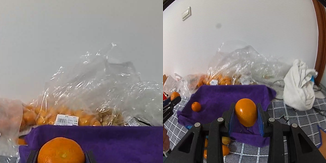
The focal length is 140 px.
### What is the distance between the camera and the spot at pixel x=63, y=85? Reply in plain English.
The camera is 39.0 cm from the spot at pixel x=63, y=85.

### Can you tell how far the purple towel seen at x=121, y=149 is from the camera? Reply in plain English.
The depth is 27.6 cm.

### Let me know the depth of the spot at pixel x=117, y=65. Reply in plain English.
42.5 cm from the camera.

### depth of the spot at pixel x=97, y=45
Reply in plain English.
Depth: 40.5 cm.

